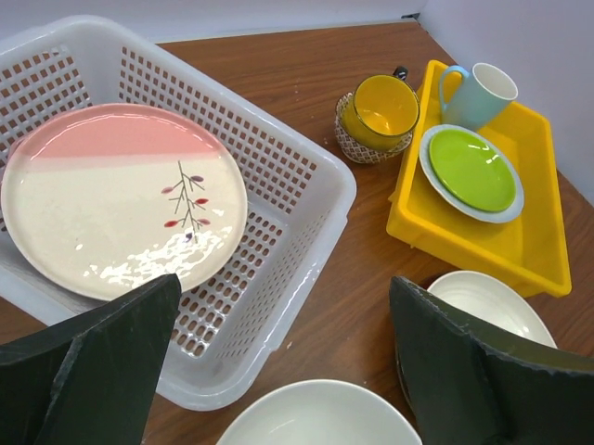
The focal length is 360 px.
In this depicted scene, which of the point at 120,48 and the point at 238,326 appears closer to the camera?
the point at 238,326

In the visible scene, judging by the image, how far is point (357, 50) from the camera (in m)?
0.69

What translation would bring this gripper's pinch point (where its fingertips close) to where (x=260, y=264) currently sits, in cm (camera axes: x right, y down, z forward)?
(-3.9, 1.9, 25.4)

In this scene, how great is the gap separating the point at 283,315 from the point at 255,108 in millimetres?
220

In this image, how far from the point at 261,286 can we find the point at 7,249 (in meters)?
0.23

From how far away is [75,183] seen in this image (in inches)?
12.86

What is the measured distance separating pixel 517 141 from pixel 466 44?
0.29 m

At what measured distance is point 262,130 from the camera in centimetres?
38.0

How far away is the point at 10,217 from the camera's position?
28.9 centimetres

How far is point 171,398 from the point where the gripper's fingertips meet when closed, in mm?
138

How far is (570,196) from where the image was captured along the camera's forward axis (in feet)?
2.17

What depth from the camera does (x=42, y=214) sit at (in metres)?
0.30

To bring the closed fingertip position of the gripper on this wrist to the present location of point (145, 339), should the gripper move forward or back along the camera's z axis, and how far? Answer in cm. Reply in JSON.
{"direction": "back", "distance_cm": 3.4}

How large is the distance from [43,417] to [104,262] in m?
0.26

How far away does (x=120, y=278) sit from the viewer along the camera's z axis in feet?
1.00

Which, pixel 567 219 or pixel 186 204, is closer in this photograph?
pixel 186 204

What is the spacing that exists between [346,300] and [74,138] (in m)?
0.33

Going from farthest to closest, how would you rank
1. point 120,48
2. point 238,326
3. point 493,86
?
1. point 493,86
2. point 120,48
3. point 238,326

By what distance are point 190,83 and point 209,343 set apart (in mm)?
267

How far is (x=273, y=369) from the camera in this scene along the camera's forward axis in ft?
1.16

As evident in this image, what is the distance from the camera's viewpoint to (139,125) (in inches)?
14.82

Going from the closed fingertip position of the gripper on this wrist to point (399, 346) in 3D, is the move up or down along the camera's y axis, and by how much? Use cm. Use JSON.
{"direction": "down", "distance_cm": 2.0}

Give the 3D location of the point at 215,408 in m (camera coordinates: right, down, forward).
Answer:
(-0.056, 0.118, 0.232)

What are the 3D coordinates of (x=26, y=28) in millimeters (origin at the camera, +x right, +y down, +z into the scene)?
(-353, -252, 458)

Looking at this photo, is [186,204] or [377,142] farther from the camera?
[377,142]

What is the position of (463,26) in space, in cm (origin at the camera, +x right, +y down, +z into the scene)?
(36.3, -45.0, 80.7)

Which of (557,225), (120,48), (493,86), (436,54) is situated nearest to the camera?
(120,48)
